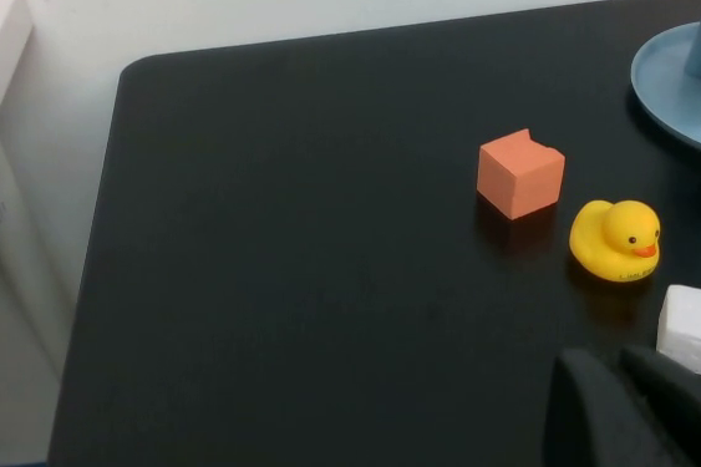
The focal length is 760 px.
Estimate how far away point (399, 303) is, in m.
0.432
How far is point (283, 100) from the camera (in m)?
0.609
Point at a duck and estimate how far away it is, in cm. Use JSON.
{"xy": [615, 238], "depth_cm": 42.3}
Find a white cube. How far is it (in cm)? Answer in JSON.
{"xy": [689, 329], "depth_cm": 37.3}
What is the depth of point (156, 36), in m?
0.686
